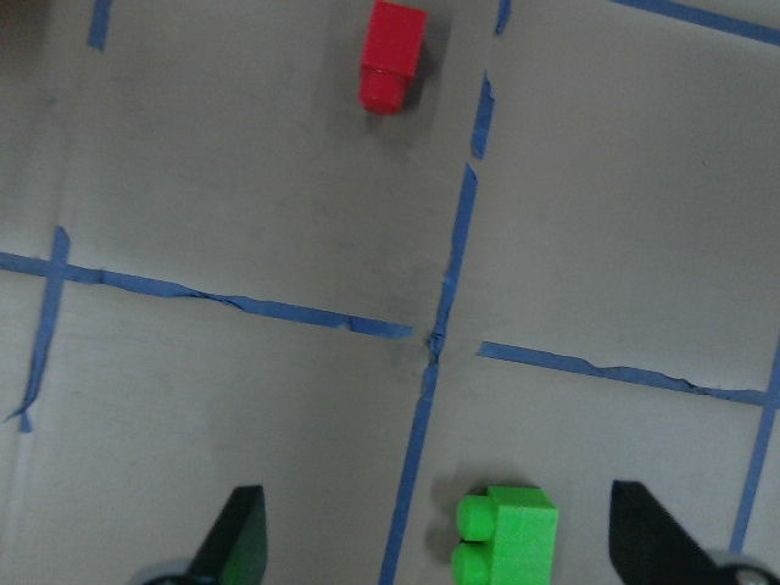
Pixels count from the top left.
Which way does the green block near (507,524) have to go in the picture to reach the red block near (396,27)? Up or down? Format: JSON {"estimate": "up"}
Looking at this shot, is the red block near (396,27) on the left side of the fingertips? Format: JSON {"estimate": true}
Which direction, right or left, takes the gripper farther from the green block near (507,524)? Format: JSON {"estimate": "left"}
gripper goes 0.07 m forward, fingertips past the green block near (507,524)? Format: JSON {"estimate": false}
